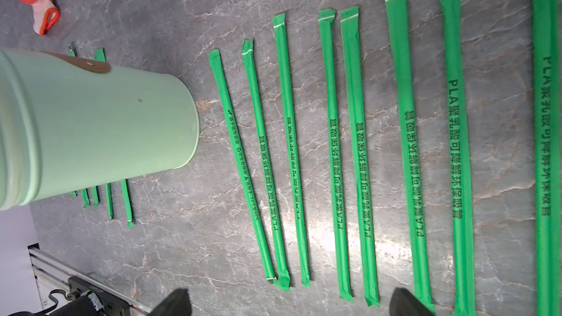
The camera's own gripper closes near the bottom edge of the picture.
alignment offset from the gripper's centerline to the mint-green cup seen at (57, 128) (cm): 15.6 to the left / 4.1 up
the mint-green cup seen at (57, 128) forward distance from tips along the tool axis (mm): 89
